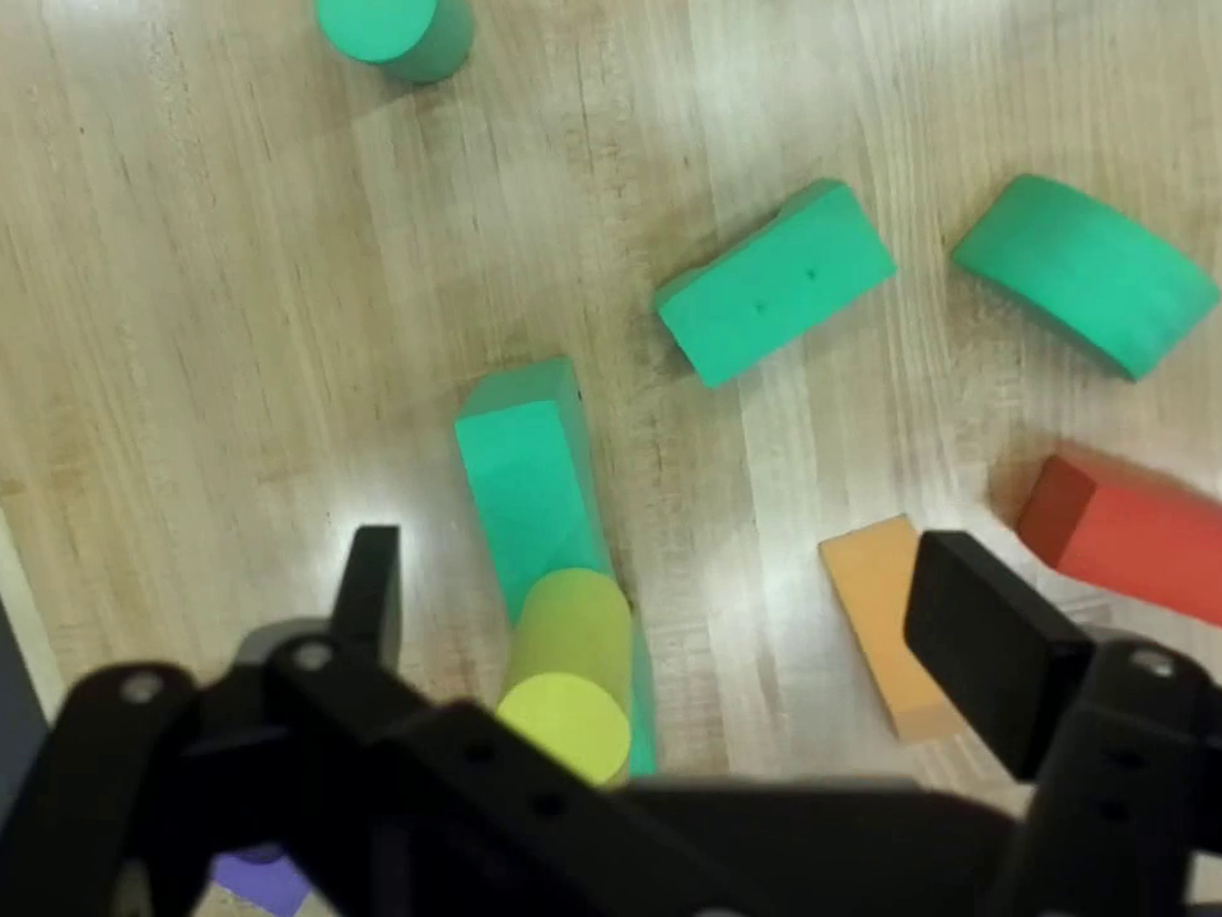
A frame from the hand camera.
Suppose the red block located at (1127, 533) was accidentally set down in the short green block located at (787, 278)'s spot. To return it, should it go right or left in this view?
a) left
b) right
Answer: b
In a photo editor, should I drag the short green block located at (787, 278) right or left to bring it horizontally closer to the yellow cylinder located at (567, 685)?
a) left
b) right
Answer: a
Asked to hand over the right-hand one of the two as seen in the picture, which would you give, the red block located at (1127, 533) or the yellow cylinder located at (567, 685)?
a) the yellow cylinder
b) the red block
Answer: b
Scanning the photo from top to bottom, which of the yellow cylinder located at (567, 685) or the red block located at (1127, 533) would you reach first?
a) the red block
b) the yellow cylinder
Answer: a
